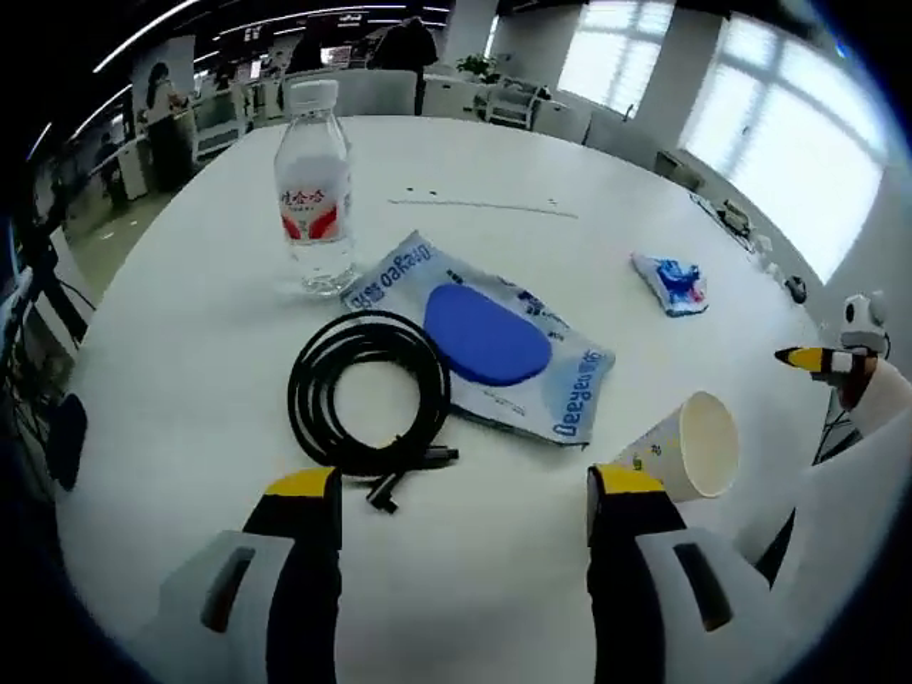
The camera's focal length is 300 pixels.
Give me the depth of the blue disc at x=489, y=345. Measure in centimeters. 22.7
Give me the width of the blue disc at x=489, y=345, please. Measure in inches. 3.9
